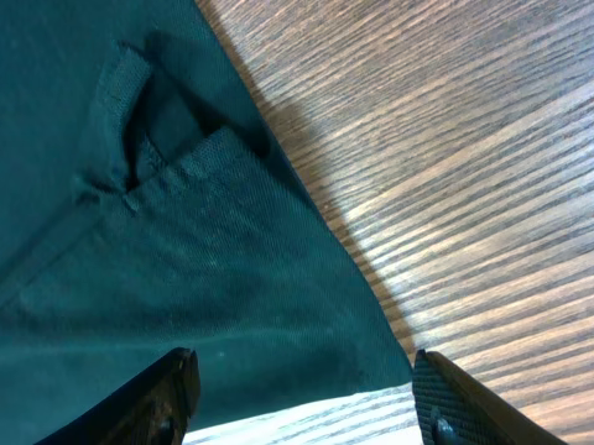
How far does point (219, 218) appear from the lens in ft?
0.502

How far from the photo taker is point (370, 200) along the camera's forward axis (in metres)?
0.140

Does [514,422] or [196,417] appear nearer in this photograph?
[514,422]

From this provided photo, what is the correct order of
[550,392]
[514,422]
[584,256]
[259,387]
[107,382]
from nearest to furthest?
[514,422] → [584,256] → [550,392] → [259,387] → [107,382]

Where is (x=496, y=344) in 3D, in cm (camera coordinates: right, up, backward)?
(7.6, -4.6, -15.1)

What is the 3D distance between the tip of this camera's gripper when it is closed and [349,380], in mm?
86

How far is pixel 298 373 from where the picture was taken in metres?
0.177

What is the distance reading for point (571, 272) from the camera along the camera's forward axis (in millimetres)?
133

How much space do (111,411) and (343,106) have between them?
0.105 meters

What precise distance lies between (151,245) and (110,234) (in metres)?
0.019

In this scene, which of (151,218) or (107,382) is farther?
(107,382)

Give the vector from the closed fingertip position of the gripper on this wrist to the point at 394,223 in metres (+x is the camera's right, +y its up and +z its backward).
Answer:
(0.033, 0.034, -0.047)

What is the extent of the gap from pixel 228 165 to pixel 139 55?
48 mm

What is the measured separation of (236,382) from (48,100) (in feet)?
0.470

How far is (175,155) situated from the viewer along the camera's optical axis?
0.150m

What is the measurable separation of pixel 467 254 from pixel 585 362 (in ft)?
0.205

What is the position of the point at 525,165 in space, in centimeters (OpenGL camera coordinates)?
(7.2, 1.8, -12.4)

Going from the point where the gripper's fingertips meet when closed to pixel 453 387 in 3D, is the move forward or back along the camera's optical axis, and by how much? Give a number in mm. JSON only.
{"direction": "back", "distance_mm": 22}

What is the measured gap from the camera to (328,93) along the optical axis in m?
0.130

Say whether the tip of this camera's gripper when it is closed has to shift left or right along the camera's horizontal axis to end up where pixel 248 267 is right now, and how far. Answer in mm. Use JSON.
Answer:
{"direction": "left", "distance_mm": 21}

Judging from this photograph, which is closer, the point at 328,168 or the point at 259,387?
the point at 328,168

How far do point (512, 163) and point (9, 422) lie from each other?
30.8cm

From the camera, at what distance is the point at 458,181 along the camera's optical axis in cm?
13.1

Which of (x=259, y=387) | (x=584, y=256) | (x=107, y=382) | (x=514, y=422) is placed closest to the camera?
(x=514, y=422)

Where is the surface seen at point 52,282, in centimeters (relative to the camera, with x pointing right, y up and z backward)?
(-11.4, -2.8, -18.9)

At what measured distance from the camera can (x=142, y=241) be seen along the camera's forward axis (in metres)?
0.167

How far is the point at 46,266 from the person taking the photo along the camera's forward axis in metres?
0.186
